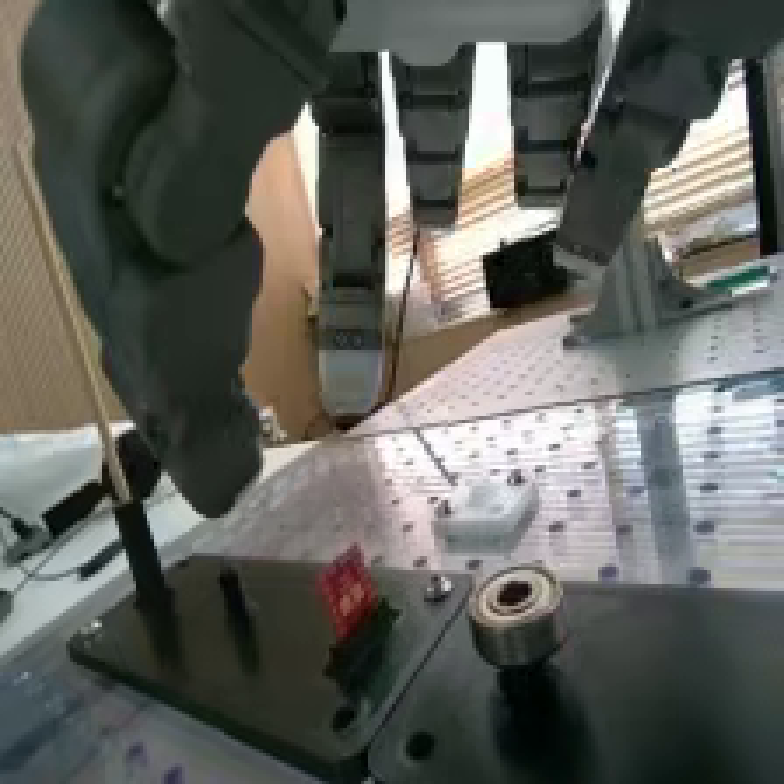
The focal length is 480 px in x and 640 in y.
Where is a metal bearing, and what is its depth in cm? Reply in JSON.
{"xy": [516, 614], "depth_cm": 11.2}
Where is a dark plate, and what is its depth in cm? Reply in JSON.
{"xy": [208, 687], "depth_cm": 15.9}
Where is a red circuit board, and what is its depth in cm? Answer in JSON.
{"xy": [348, 593], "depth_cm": 15.2}
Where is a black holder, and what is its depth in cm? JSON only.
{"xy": [362, 649], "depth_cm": 14.7}
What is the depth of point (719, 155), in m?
1.977
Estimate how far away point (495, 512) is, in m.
0.202
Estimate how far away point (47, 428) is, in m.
2.110
